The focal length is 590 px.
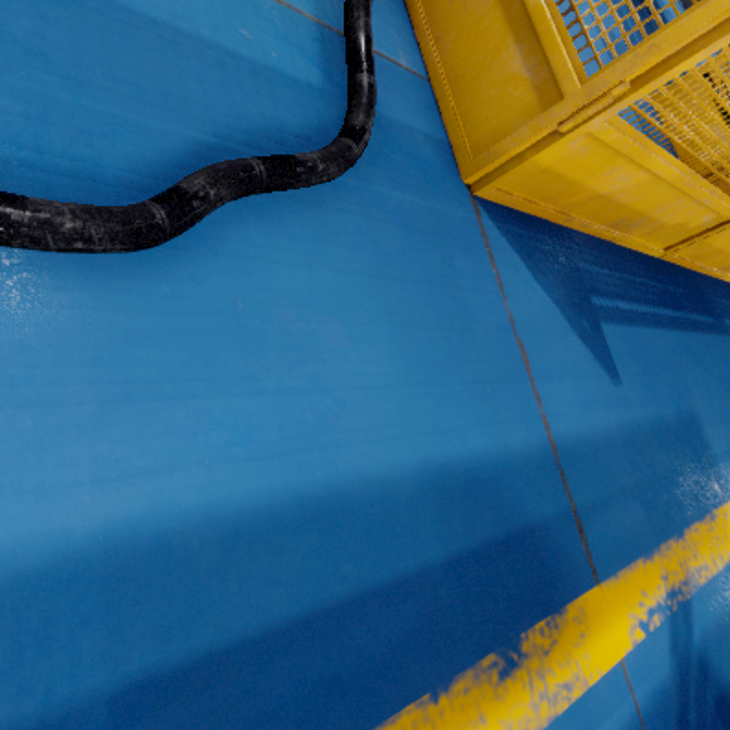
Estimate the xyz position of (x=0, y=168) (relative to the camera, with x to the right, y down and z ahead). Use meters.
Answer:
(-0.64, -0.35, 1.01)

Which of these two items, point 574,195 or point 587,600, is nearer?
point 587,600

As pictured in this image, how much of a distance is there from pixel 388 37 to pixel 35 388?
6.13 feet

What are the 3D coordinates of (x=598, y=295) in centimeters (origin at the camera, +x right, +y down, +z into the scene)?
(109, -34, 268)

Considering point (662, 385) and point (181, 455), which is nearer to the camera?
point (181, 455)

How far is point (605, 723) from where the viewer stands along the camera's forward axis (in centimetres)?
168

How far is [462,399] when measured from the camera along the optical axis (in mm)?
1708

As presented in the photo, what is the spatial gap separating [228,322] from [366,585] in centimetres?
61

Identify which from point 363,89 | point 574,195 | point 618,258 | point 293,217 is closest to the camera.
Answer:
point 293,217

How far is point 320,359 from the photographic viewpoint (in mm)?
1386

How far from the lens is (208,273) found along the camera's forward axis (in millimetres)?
1242

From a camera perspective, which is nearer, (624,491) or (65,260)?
(65,260)

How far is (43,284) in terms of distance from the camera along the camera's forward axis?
1.01 meters

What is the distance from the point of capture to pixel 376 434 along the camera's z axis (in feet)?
4.70

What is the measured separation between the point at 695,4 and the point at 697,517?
2.01m

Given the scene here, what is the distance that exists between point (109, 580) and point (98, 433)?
0.22m

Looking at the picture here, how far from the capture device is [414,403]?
5.13ft

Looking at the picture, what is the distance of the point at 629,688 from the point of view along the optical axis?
181 cm

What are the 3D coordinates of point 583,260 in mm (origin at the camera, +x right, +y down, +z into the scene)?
(1035, -505, 2708)

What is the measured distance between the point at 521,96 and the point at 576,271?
91cm

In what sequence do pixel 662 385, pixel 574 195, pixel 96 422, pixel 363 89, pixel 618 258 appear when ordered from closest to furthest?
pixel 96 422 < pixel 363 89 < pixel 574 195 < pixel 662 385 < pixel 618 258

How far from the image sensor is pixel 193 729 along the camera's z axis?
3.23ft

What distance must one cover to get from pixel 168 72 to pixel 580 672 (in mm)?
1857
